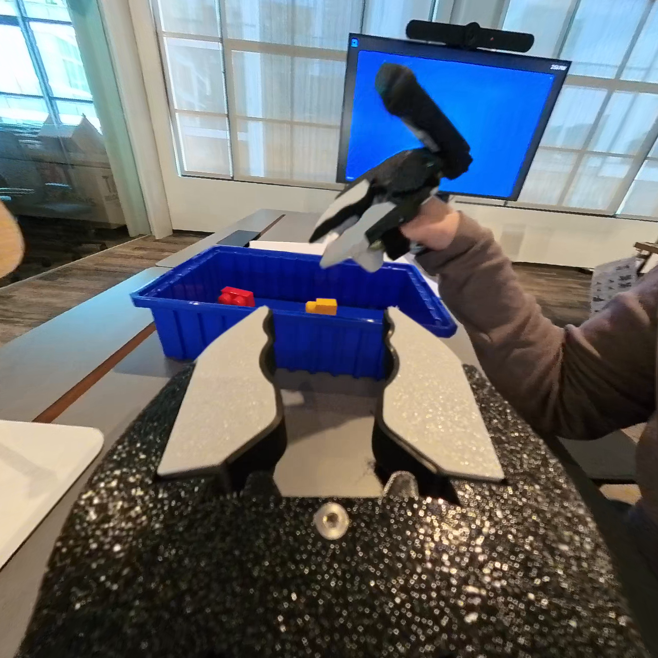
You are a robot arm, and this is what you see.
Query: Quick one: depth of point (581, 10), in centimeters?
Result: Roughly 285.9 centimeters.
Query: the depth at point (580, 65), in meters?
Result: Roughly 3.064 meters.
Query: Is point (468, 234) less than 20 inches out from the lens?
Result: Yep.
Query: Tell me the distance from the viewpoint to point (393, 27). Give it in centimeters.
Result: Roughly 296.2 centimeters.
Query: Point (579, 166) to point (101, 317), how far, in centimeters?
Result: Roughly 514.2 centimeters.
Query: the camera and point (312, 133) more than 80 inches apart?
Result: Yep.
